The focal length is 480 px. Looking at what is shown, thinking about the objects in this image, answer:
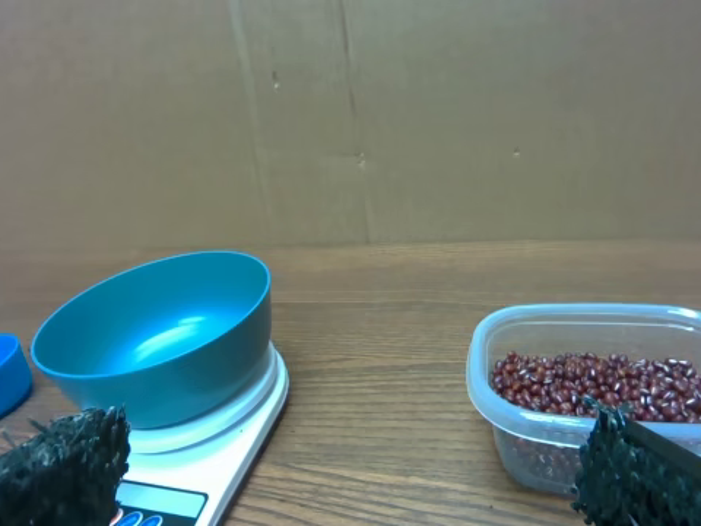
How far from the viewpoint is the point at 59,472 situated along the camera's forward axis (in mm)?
74

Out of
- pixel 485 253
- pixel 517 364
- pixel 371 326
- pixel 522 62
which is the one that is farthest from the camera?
pixel 485 253

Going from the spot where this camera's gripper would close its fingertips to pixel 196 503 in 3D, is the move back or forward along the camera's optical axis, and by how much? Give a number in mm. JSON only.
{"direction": "forward", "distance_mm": 191}

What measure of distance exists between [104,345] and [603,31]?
0.56m

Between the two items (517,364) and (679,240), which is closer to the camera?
(517,364)

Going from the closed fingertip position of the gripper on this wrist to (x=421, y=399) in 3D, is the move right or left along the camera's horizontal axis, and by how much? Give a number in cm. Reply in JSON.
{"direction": "right", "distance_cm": 5.3}

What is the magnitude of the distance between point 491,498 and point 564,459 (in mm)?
58

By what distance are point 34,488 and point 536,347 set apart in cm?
31.6

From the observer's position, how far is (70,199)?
0.77 metres

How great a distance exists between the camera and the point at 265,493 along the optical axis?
1.017 feet

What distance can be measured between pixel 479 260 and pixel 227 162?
368 millimetres

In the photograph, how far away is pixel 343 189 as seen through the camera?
635 millimetres

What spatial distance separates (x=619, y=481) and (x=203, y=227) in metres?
0.70

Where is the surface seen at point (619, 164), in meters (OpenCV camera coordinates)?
(0.308, -0.113, 0.530)

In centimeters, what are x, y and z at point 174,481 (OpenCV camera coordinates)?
(-11.1, 13.8, 30.1)

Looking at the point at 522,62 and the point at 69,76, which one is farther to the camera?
the point at 69,76

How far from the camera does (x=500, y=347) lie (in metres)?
0.33

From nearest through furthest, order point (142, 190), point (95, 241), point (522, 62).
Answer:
point (522, 62)
point (142, 190)
point (95, 241)

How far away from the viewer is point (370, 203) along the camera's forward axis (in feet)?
2.08

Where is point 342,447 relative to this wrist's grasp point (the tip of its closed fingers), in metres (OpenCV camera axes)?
(-0.007, 0.096, 0.240)

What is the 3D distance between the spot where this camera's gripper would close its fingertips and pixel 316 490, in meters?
0.24

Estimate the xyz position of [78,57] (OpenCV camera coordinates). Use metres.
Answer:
(-0.373, -0.281, 0.650)

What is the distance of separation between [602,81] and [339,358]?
0.40 m

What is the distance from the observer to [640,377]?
29.2cm

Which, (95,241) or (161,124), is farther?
(95,241)

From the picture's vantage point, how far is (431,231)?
62.8 cm

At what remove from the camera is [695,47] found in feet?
1.52
